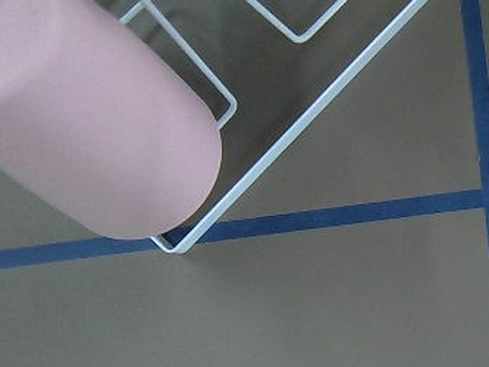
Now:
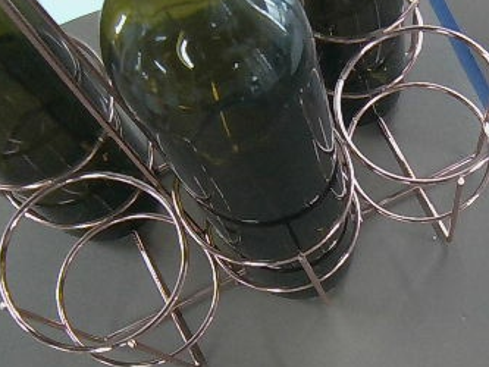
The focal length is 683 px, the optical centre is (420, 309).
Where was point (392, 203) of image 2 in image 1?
out of view
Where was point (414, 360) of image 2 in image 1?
out of view
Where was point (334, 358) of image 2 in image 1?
out of view
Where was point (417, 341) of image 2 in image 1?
out of view
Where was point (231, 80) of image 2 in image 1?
out of view
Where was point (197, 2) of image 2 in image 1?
out of view
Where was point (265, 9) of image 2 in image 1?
out of view
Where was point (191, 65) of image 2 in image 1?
out of view
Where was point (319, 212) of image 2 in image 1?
out of view
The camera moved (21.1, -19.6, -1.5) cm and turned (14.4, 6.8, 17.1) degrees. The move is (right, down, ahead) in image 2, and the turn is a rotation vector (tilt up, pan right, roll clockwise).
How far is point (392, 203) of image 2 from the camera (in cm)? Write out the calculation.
Match in image 1: out of view, so can't triangulate
Depth ~ 44.9 cm
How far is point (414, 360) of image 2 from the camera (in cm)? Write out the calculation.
Match in image 1: out of view, so can't triangulate
Depth ~ 42.9 cm
